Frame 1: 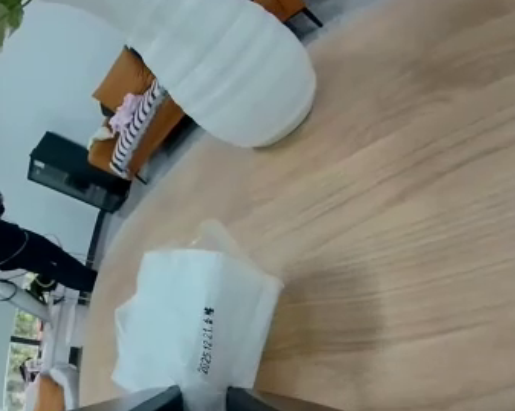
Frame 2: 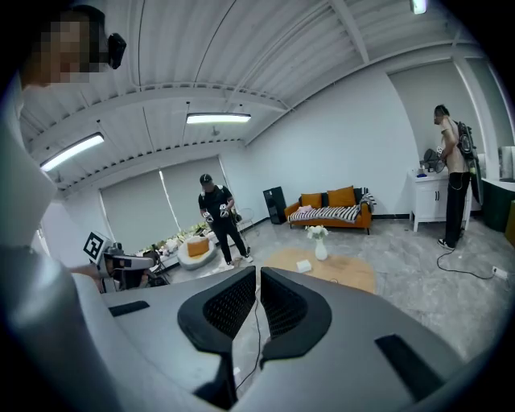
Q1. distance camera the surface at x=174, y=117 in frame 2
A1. Somewhere near 160 cm.

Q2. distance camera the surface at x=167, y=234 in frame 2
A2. 269 cm, roughly.

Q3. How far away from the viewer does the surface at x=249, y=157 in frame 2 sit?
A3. Looks like 393 cm.

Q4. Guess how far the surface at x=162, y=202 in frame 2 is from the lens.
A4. Its depth is about 266 cm.

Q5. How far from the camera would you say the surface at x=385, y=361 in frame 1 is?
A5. Maybe 9 cm.

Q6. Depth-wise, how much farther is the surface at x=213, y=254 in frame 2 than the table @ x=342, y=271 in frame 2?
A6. About 186 cm.

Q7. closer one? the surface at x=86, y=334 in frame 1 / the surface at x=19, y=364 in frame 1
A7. the surface at x=86, y=334 in frame 1

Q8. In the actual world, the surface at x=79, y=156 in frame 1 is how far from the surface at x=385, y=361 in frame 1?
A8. It comes to 272 cm.

